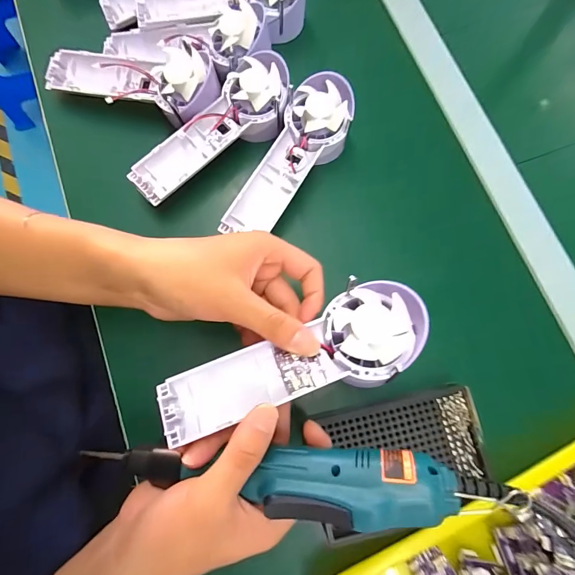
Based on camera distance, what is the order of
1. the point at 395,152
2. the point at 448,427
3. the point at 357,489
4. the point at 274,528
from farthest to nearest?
the point at 395,152 > the point at 448,427 > the point at 274,528 > the point at 357,489

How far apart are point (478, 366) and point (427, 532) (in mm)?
332

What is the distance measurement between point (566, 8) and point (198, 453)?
926 millimetres

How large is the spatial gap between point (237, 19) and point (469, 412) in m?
0.409

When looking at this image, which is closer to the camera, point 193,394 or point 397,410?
point 193,394

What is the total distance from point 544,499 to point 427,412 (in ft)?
0.339

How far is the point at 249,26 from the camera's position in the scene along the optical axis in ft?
1.027

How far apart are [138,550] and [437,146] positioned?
0.529 m

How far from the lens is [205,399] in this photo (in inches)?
8.87

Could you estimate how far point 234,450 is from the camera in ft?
0.623

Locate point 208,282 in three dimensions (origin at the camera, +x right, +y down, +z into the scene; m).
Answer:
(-0.047, -0.003, 0.200)

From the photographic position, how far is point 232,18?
322mm

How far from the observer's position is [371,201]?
1.843ft

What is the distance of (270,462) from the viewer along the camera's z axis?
0.668ft

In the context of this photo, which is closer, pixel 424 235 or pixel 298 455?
pixel 298 455

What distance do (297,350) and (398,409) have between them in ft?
0.417

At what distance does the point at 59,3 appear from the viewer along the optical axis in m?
0.840

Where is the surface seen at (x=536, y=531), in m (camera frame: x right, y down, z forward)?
(0.190, 0.186, 0.256)

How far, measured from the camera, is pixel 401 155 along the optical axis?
19.81 inches

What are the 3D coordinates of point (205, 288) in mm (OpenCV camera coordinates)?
(-48, 0, 197)

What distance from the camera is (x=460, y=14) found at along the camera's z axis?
45.79 inches

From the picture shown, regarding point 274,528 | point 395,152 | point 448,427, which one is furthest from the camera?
point 395,152

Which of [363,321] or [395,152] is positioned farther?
[395,152]
